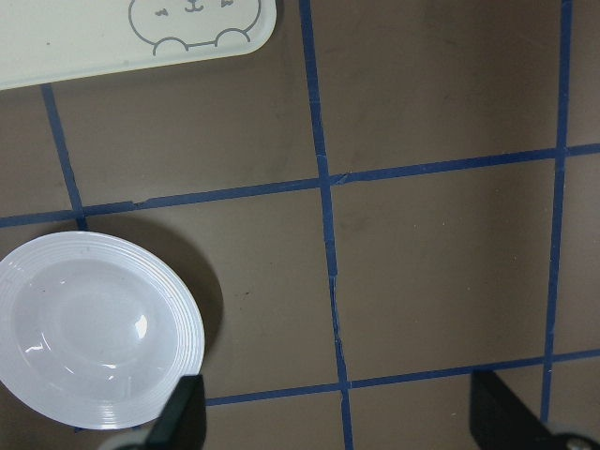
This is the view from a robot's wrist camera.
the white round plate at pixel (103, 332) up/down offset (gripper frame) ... down: 9.0 cm
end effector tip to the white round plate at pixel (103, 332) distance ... 38.0 cm
